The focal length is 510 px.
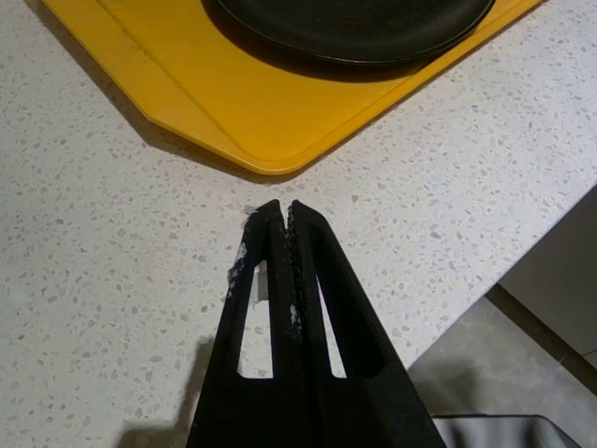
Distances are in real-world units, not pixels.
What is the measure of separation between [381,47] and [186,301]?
0.195 meters

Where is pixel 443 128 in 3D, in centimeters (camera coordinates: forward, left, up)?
(32.2, -8.5, 5.7)

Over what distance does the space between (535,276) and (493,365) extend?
22.8 cm

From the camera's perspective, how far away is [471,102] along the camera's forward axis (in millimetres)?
333

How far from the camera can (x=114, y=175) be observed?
284 millimetres

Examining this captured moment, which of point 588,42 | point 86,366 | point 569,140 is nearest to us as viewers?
point 86,366

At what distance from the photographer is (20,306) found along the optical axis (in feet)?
0.800

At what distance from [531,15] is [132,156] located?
285mm

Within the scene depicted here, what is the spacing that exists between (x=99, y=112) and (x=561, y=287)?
90.8cm

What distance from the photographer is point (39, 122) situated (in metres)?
0.297

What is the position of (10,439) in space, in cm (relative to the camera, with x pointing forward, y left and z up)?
(21.5, 12.9, -9.7)

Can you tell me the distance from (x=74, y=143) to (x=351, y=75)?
0.173 metres

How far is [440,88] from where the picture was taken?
13.23 inches

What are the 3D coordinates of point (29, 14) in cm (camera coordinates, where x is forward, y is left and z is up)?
(33.7, 18.3, 14.3)

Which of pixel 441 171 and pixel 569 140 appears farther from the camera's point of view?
pixel 569 140

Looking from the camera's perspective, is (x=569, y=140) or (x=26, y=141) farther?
(x=569, y=140)

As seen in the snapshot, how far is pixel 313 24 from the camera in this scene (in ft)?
1.113

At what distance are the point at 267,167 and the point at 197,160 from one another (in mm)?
44

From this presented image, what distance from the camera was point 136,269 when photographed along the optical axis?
26.0 centimetres

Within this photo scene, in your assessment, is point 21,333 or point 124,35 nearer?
point 21,333

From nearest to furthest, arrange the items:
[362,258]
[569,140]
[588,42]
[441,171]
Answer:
[362,258] < [441,171] < [569,140] < [588,42]

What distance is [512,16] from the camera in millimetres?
357

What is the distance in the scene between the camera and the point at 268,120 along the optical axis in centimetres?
30.9
